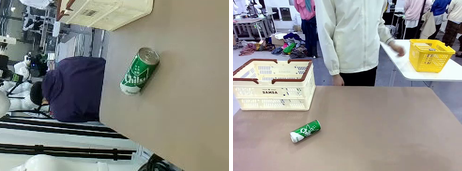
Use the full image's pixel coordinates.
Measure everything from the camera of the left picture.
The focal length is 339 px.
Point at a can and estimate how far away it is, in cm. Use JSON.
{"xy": [138, 70], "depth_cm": 78.6}
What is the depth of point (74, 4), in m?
0.839
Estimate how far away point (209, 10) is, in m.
0.567
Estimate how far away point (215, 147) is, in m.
0.511
